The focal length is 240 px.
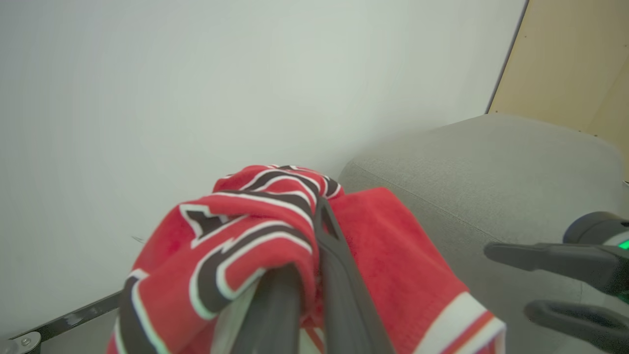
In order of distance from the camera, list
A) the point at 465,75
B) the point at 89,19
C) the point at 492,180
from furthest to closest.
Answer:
the point at 465,75 → the point at 492,180 → the point at 89,19

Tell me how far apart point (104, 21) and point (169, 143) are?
0.809 ft

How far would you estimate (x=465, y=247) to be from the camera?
1.401 ft

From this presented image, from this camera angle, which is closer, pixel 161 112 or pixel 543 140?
pixel 161 112

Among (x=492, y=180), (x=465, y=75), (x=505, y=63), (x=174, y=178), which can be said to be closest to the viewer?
(x=492, y=180)

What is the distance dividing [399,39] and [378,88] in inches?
6.97

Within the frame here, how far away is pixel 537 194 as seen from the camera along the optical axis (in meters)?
0.453

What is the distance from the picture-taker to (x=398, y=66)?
0.892 metres

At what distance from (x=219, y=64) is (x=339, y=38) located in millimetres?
352

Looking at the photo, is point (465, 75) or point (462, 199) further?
point (465, 75)

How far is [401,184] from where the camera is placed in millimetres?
534

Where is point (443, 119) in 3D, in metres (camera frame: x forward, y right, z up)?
(1.301, 0.707, 0.284)

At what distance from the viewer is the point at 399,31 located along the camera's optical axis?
816mm

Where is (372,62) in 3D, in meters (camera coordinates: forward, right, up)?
(0.807, 0.200, 0.367)

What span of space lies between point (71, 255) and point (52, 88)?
0.356 meters

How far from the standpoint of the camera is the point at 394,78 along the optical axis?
2.978 feet

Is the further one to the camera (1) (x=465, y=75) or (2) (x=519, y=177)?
(1) (x=465, y=75)

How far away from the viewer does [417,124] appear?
3.795 feet

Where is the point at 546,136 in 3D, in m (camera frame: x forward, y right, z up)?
(0.762, 0.770, 0.116)

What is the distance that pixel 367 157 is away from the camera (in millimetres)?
637

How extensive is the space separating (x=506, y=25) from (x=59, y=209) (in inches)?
80.47

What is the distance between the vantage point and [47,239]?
46.1 cm

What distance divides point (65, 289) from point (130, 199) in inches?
10.12
